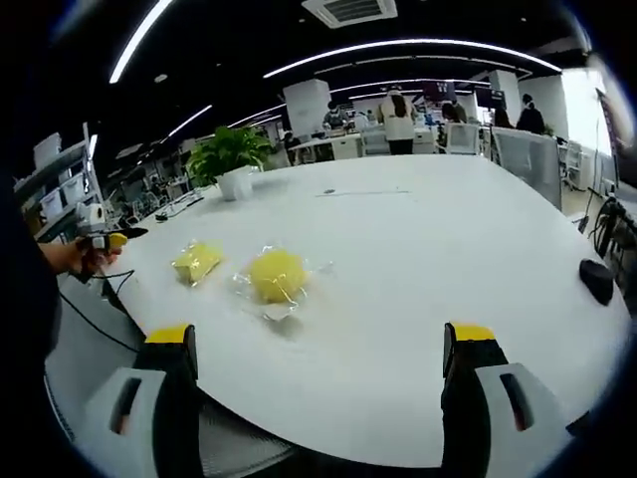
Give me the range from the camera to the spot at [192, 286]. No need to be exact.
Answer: 35 cm
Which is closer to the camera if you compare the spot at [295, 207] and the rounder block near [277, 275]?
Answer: the rounder block near [277, 275]
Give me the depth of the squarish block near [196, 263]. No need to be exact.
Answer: 35 cm
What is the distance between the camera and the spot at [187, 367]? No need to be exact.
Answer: 7 cm
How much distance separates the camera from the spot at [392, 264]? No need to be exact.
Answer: 30 cm
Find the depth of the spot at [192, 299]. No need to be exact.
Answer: 31 cm
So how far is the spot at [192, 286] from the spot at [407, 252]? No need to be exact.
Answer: 40 cm
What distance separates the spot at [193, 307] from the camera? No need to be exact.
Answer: 29 cm
